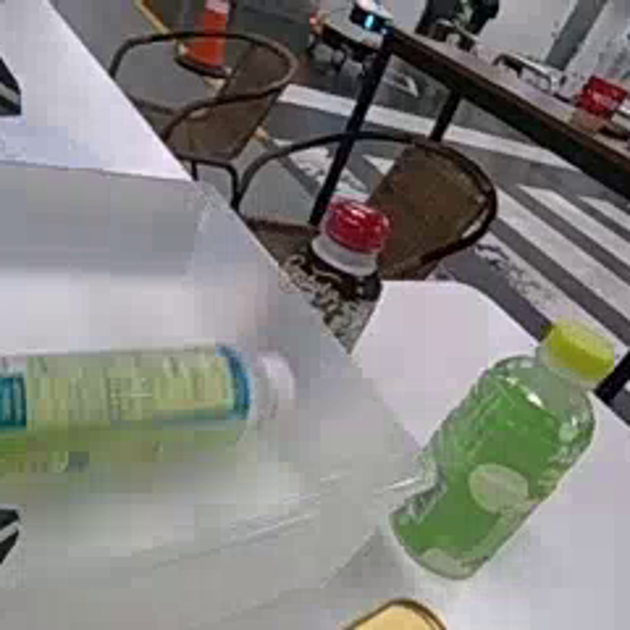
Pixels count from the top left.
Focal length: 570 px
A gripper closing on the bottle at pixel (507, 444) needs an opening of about 58 millimeters.
